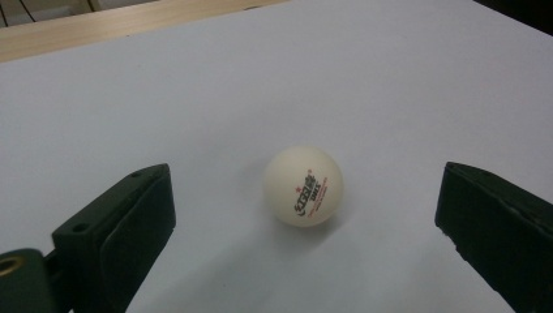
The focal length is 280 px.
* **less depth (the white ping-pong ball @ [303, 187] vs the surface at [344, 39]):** the white ping-pong ball @ [303, 187]
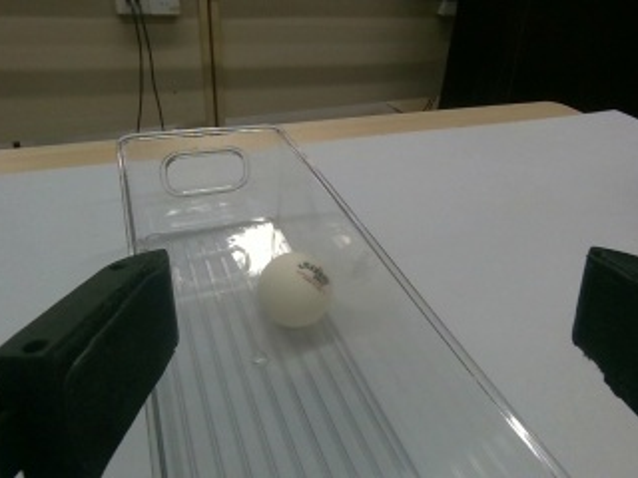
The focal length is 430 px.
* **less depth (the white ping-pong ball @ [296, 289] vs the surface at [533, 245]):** the white ping-pong ball @ [296, 289]
